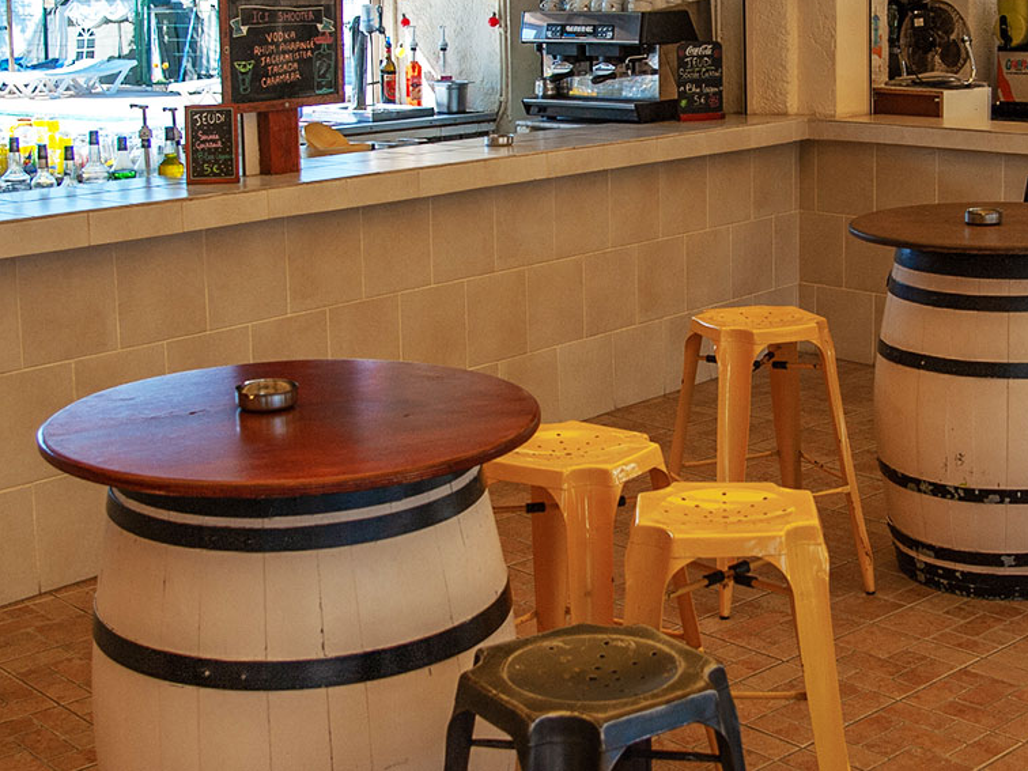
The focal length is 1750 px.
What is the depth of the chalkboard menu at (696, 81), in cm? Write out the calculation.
Opposite edges: (697, 41), (700, 120)
True span ≈ 31.8 cm
Span in pixels = √((700 - 697)² + (120 - 41)²) = 79 px
Depth = focal length × true span / span in pixels = 1750 × 31.8 / 79 = 704.4 cm
